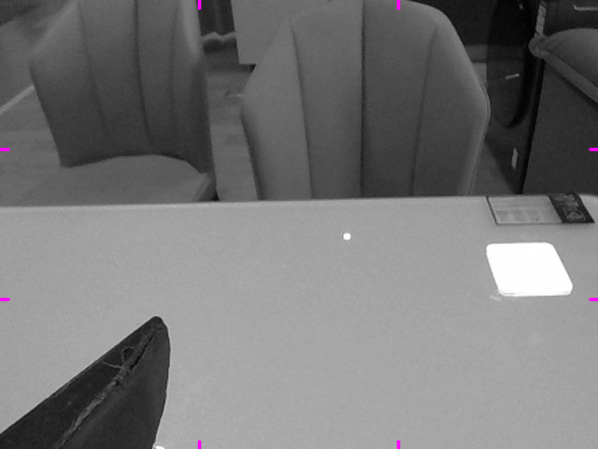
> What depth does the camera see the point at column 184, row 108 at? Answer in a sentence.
In this image, the depth of the point at column 184, row 108 is roughly 143.5 cm.
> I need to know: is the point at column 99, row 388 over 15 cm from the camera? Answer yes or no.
No
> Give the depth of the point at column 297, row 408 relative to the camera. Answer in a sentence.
The point at column 297, row 408 has a depth from the camera of 52.3 cm.
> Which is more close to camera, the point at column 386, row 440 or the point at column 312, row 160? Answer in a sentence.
Of the point at column 386, row 440 and the point at column 312, row 160, the camera is closer to the point at column 386, row 440.
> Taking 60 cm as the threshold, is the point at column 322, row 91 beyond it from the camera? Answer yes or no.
Yes
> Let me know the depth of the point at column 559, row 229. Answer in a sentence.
The point at column 559, row 229 has a depth from the camera of 75.2 cm.
